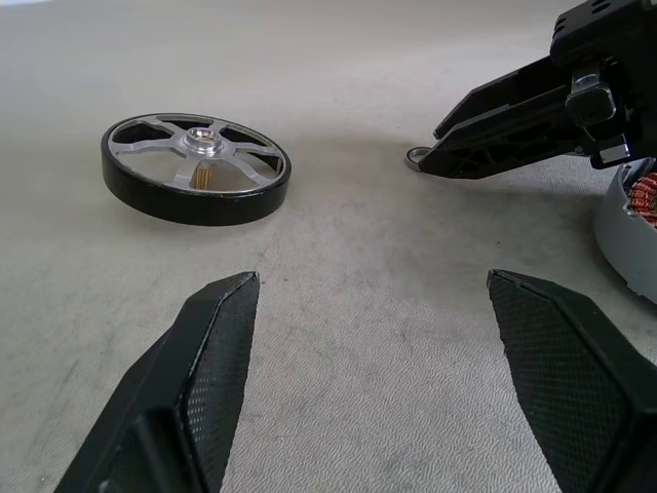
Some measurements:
**Question:** For the surface at (401, 276) and the surface at (424, 422), which is farther from the camera?
[a] the surface at (401, 276) [b] the surface at (424, 422)
**Answer:** [a]

**Question:** For the surface at (379, 87) and the surface at (425, 313), which is farther from the camera?
[a] the surface at (425, 313) [b] the surface at (379, 87)
**Answer:** [b]

**Question:** For the surface at (493, 173) and the surface at (510, 294), which is farther from the camera?
[a] the surface at (493, 173) [b] the surface at (510, 294)
**Answer:** [a]

**Question:** What's the depth of the surface at (98, 365) in this frame?
[a] 84 millimeters [b] 135 millimeters
**Answer:** [b]

**Question:** I want to know how far the surface at (493, 173) is from the surface at (98, 365).
[a] 844 millimeters [b] 1784 millimeters [c] 399 millimeters [d] 189 millimeters
**Answer:** [d]

**Question:** How far from the surface at (401, 276) is the surface at (424, 422)?
[a] 273 millimeters [b] 60 millimeters [c] 128 millimeters
**Answer:** [b]

